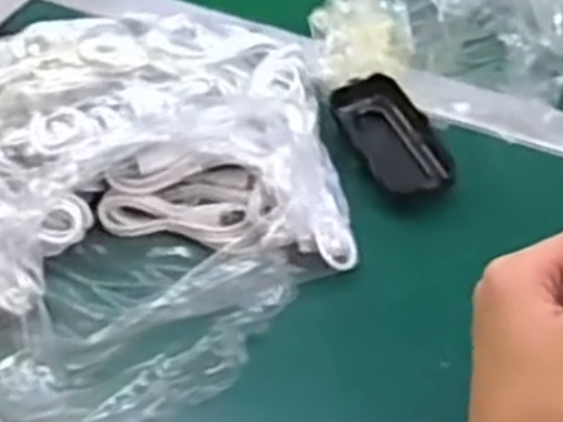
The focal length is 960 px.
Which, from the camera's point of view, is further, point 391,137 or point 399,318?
point 391,137

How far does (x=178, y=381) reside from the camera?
21.88 inches

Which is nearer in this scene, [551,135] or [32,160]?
[32,160]

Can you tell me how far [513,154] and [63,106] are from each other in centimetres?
29.8

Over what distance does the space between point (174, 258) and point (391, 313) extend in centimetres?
14.2

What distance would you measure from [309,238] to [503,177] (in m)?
0.170

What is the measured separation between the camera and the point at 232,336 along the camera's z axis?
56.2 cm

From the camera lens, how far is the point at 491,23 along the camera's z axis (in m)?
0.677

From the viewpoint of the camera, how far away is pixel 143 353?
0.569m

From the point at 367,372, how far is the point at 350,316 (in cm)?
3.9

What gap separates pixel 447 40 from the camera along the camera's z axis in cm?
68.6

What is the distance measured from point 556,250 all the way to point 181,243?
0.287 m

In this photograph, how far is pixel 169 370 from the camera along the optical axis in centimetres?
55.7

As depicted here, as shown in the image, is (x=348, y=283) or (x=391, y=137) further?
(x=391, y=137)

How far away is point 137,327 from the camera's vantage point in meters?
0.582

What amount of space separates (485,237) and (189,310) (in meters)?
0.233

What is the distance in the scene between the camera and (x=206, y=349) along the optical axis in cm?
55.8

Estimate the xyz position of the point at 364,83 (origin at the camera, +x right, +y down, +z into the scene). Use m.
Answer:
(0.060, -0.090, 0.693)

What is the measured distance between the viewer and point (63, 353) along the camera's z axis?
0.575 m

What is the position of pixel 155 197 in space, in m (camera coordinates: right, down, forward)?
(-0.078, -0.007, 0.635)

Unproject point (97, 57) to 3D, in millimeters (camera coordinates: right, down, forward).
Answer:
(-110, -93, 628)
